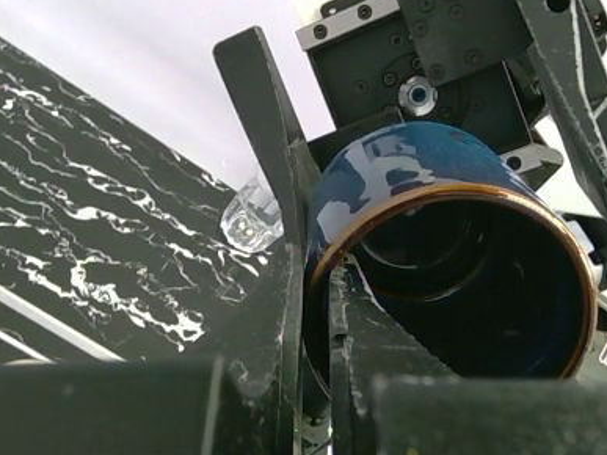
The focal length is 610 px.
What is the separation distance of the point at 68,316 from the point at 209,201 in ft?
0.853

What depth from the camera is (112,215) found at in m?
0.647

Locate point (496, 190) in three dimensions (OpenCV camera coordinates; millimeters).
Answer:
(39, -8, 123)

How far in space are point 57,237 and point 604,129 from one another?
506 millimetres

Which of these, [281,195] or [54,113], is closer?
[281,195]

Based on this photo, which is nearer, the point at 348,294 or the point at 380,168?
the point at 348,294

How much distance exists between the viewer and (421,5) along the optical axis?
0.233 metres

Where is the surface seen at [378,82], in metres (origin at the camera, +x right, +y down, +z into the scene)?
(0.032, -0.063, 0.259)

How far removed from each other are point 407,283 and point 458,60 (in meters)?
0.102

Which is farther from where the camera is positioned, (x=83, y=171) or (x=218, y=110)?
(x=218, y=110)

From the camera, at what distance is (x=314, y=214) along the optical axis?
0.159 m

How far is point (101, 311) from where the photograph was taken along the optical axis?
1.860 feet

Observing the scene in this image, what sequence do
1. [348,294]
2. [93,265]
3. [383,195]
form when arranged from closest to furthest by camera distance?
[348,294] → [383,195] → [93,265]

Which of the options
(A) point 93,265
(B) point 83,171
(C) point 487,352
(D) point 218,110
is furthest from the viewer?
(D) point 218,110

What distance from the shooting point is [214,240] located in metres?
0.723

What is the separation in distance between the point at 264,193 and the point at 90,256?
0.234 metres

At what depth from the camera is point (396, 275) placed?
182 millimetres

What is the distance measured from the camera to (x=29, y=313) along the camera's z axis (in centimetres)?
52.2

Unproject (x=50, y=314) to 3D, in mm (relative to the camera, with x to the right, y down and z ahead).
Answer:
(-215, 74, 533)

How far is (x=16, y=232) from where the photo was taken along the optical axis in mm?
561

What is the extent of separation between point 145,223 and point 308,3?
1.491ft

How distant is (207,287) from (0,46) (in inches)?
14.54

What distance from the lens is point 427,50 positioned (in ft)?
0.777
